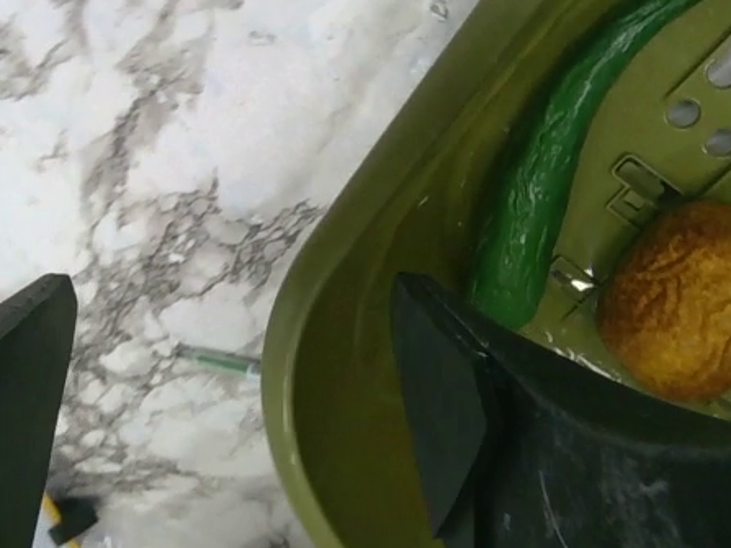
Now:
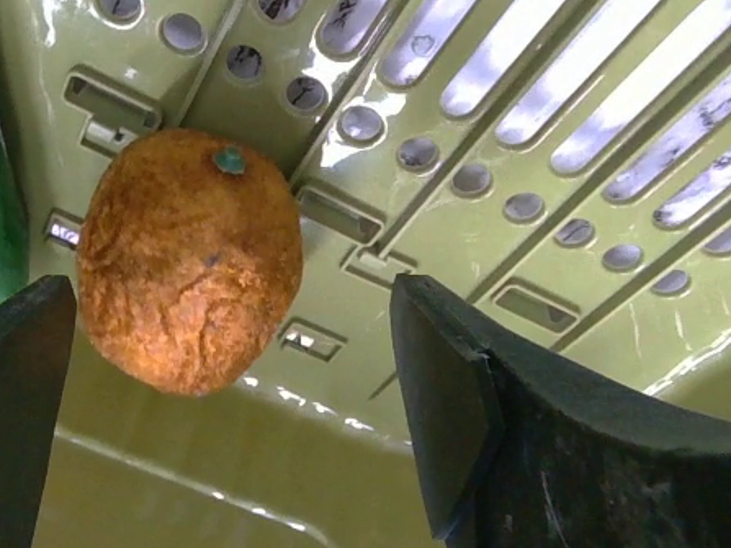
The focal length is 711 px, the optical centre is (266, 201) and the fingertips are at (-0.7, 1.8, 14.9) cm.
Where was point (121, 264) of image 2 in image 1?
[682, 276]
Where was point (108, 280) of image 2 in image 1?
[664, 288]
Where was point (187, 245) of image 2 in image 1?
out of view
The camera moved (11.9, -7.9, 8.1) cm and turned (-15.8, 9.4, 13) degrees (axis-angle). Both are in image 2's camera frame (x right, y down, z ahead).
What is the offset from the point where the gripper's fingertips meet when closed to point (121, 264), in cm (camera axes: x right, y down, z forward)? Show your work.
Match in image 1: (682, 276)
Lens distortion: small
With the camera's turn undone = (682, 276) rotated by (15.8, -9.4, -13) degrees = (531, 3)
Parallax in x = 531 - 121 = 410 px
Pixels from centre = 531 - 266 = 265 px
Depth = (focal length * move right - pixels from centre * move ahead) / parallax = (711 * 11.9 - 265 * 8.1) / 410 = (8460.9 - 2146.5) / 410 = 6314.4 / 410 = 15.4 cm
Right of the camera = (x - centre x) * depth / focal length = (121 - 266) * 15.4 / 711 = -3.1 cm
Down from the camera = (y - centre y) * depth / focal length = (264 - 201) * 15.4 / 711 = 1.4 cm
From the fingertips = (right, down, depth) - fingertips = (-3.1, 1.4, 15.4) - (-0.7, 1.8, 14.9) = (-2.4, -0.4, 0.5) cm
Between the fingers? maybe
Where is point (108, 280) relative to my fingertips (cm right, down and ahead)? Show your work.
Match in image 1: (664, 288)
Lens distortion: small
With the camera's turn undone = (664, 288) rotated by (15.8, -9.4, -13) degrees = (516, 18)
Parallax in x = 516 - 108 = 408 px
Pixels from centre = 516 - 266 = 250 px
Depth = (focal length * move right - pixels from centre * move ahead) / parallax = (711 * 11.9 - 250 * 8.1) / 408 = (8460.9 - 2025) / 408 = 6435.9 / 408 = 15.8 cm
Right of the camera = (x - centre x) * depth / focal length = (108 - 266) * 15.8 / 711 = -3.5 cm
Down from the camera = (y - centre y) * depth / focal length = (280 - 201) * 15.8 / 711 = 1.8 cm
From the fingertips = (right, down, depth) - fingertips = (-3.5, 1.8, 15.8) - (-0.7, 1.8, 14.9) = (-2.8, 0.0, 0.9) cm
Between the fingers? maybe
